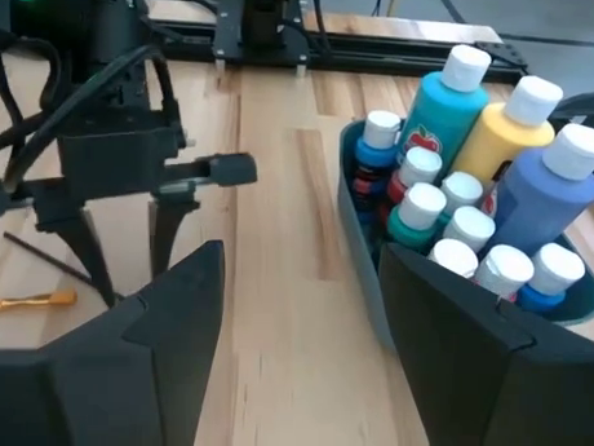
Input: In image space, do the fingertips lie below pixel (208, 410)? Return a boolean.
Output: false
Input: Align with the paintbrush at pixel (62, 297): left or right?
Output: left
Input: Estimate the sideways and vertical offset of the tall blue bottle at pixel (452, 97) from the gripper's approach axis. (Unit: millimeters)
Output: 119 millimeters right, 30 millimeters up
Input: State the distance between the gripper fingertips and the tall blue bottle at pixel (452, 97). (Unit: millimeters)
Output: 245 millimeters
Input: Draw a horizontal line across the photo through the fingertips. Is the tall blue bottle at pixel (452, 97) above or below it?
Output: above
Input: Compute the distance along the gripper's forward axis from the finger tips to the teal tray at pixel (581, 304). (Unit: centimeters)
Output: 13.9 centimeters
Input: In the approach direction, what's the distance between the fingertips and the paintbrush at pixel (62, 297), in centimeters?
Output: 17.9 centimeters
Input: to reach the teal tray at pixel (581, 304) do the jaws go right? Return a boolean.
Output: true
